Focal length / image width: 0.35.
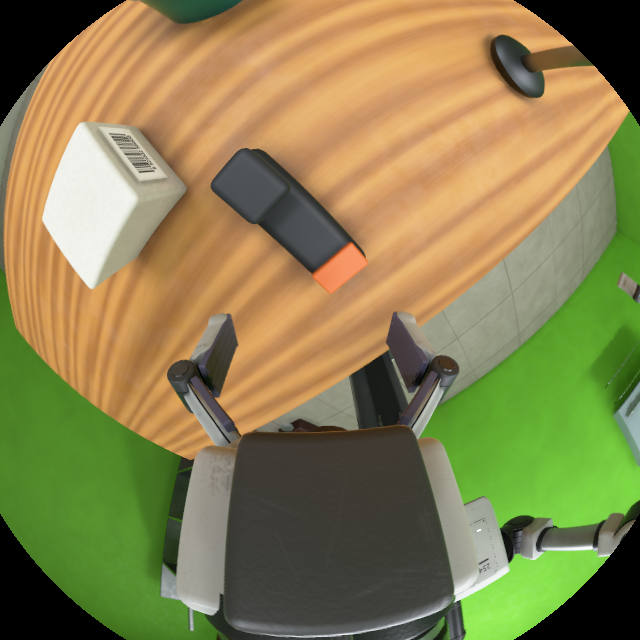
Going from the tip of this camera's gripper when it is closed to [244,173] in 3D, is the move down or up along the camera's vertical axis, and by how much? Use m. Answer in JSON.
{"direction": "up", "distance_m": 0.112}

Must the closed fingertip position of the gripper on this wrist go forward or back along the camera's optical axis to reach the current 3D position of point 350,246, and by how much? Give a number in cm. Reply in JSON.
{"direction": "forward", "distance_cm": 5.7}

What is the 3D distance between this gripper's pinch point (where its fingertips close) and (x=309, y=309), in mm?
139

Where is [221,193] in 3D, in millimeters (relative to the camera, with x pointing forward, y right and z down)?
(142, -75, -96)

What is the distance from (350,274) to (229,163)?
0.474 ft

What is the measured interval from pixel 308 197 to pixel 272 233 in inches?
1.81

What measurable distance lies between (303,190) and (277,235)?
4.7cm

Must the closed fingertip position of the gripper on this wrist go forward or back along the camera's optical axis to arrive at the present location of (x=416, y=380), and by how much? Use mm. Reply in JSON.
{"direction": "back", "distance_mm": 33}

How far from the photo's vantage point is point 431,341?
1.518 meters

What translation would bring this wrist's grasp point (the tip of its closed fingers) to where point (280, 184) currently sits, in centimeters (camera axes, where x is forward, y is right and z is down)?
(0.7, -2.4, -10.4)

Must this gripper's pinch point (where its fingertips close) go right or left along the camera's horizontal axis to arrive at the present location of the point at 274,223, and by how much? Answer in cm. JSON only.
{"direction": "left", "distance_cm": 3.6}

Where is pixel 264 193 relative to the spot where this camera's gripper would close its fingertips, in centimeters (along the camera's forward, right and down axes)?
(0.9, -3.7, -9.8)

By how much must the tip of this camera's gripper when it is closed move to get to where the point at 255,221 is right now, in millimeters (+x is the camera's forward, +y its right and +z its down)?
(23, -46, -81)

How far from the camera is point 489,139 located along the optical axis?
149mm

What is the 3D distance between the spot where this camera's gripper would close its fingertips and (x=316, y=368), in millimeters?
210

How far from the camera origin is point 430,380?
8.7 centimetres

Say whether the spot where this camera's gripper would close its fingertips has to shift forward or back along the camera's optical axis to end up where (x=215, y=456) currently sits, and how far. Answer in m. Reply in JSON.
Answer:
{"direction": "back", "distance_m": 0.090}

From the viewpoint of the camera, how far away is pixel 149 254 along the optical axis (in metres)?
0.214

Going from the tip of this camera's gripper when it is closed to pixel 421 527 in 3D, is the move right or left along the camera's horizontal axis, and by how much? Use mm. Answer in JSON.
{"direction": "right", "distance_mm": 19}

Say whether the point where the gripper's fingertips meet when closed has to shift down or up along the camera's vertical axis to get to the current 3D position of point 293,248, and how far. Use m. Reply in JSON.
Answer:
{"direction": "up", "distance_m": 0.071}
